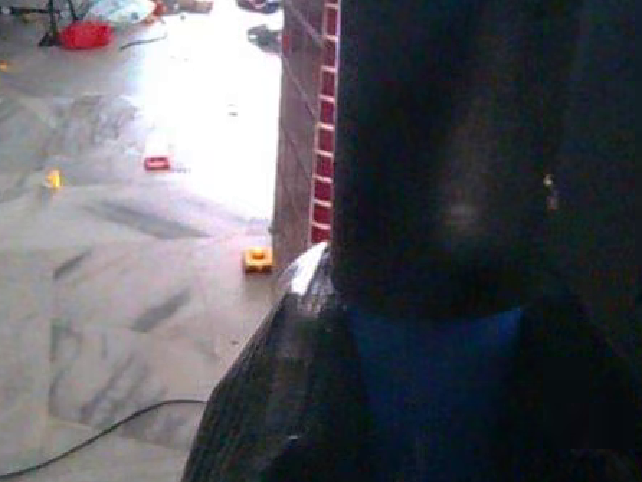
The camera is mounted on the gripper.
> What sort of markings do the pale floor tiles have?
Grey marble-like streaks
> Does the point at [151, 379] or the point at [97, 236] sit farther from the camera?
The point at [97, 236].
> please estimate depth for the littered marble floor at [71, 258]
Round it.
104 centimeters.
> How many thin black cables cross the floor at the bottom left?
One
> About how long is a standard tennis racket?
A standard adult tennis racket is about 69 centimetres (27 inches) long.
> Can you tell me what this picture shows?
A pale marble floor with small red and yellow items scattered on it, beside a tiled wall edge and a large dark object in the foreground.
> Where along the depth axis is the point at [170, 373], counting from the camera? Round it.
85 centimeters.
